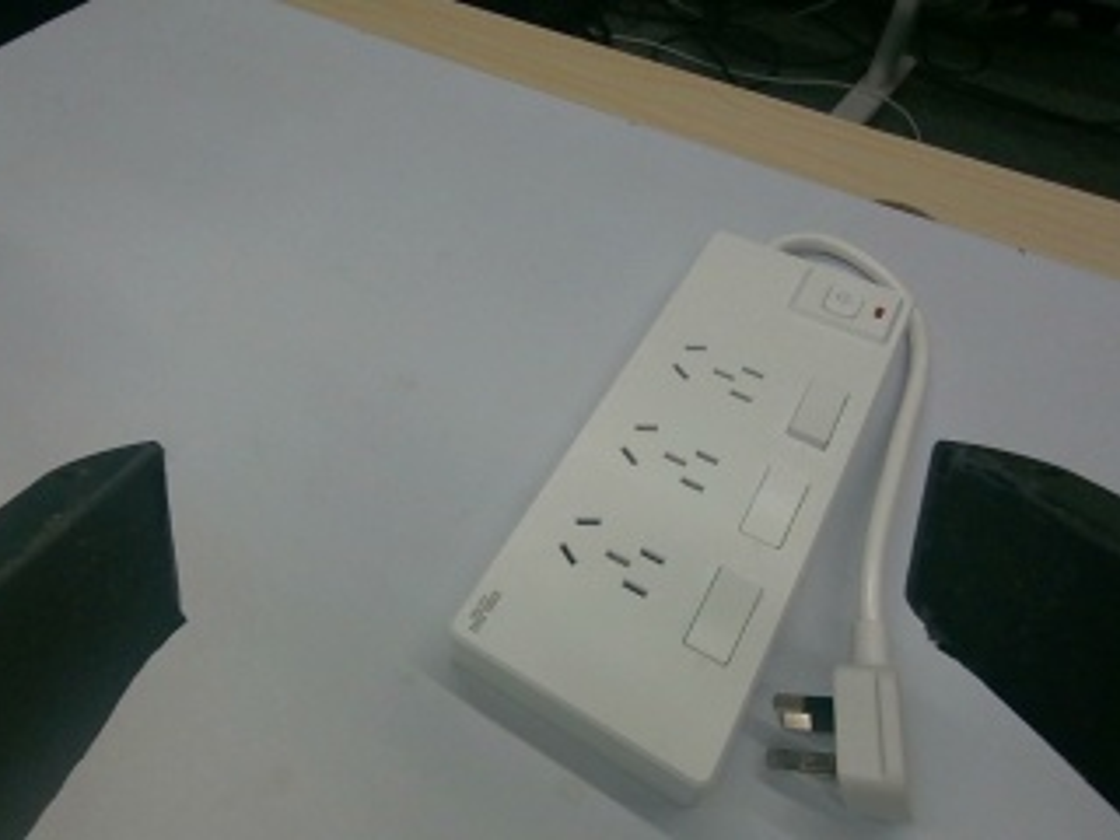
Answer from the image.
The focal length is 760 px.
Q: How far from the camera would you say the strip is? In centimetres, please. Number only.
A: 25.2
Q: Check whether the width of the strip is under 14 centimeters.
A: Yes
